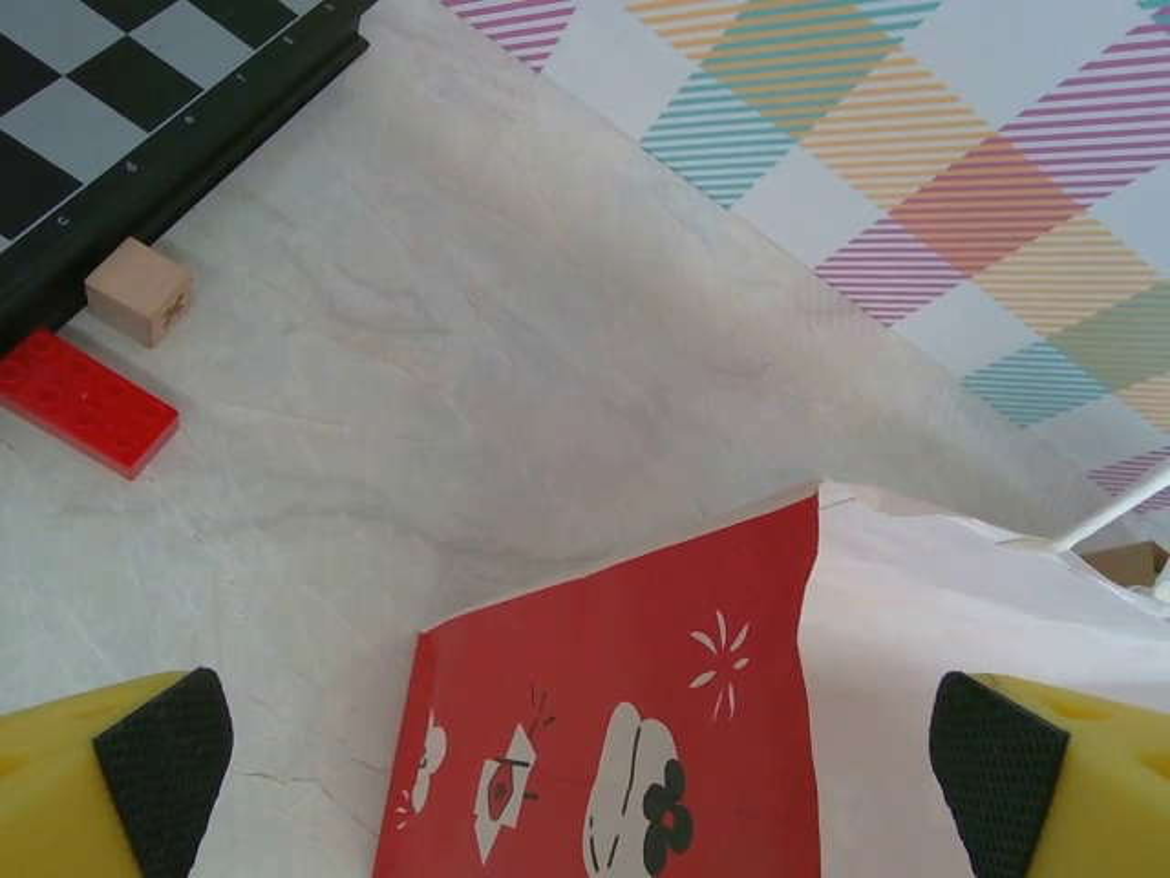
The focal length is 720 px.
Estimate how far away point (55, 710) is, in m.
0.079
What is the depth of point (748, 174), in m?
0.534
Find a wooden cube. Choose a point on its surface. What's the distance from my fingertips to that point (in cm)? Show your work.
Where the fingertips would meet: at (580, 713), depth ≈ 9.3 cm
Wooden cube: at (139, 291), depth ≈ 30.7 cm
Forward = object depth - fingertip depth = 30.7 - 9.3 = 21.4 cm
Right of the fingertips ≈ -18.8 cm
Down from the fingertips ≈ -10.0 cm
Total distance = √(forward² + right² + down²) = √(21.4² + (-18.8)² + (-10.0)²) = 30.2 cm
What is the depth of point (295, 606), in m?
0.321
